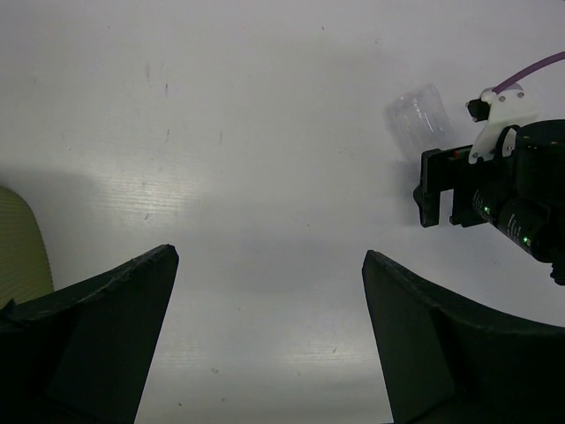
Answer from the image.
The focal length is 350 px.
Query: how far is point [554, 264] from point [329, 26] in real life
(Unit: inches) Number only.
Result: 15.0
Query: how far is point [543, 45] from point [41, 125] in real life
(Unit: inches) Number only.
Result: 29.1
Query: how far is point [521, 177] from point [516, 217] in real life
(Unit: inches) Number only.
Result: 1.7
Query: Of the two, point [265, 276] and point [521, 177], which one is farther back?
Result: point [265, 276]
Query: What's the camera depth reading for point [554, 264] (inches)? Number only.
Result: 11.4
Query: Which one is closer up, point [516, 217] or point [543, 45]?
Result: point [516, 217]
